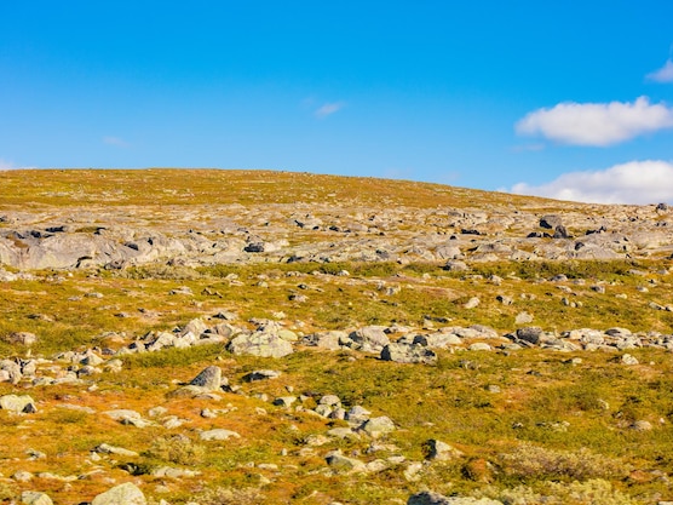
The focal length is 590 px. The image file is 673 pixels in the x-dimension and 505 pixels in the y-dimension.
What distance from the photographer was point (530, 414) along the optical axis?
1943 cm

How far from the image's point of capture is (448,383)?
2224 cm

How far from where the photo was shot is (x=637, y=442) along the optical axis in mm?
17195

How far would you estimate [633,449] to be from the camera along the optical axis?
16.3 meters

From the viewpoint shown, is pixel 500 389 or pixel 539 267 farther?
pixel 539 267

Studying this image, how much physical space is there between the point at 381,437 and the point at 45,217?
69936mm

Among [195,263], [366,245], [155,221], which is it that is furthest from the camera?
[155,221]

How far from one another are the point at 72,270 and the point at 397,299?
24.4 meters

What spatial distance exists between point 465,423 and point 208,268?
3396cm

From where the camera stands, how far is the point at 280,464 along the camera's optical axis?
14759 millimetres

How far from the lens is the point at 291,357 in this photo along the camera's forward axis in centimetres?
2537

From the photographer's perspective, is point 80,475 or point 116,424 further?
point 116,424

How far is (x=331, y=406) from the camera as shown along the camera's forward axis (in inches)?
783

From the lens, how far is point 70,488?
40.0 feet

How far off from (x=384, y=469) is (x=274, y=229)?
61.2 meters

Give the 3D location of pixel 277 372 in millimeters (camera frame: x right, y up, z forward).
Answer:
(-2299, -4697, 22952)

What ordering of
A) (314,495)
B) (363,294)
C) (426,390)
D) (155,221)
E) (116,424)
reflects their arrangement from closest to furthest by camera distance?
(314,495), (116,424), (426,390), (363,294), (155,221)

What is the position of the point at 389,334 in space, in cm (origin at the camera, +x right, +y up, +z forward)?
(271, -423, 3008)

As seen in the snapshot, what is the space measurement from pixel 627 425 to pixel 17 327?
25071mm

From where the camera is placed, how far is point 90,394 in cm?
1965

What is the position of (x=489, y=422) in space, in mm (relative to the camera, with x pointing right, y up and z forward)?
(4946, -5474, 18875)

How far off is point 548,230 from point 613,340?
53.0 metres

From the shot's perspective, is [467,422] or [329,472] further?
[467,422]
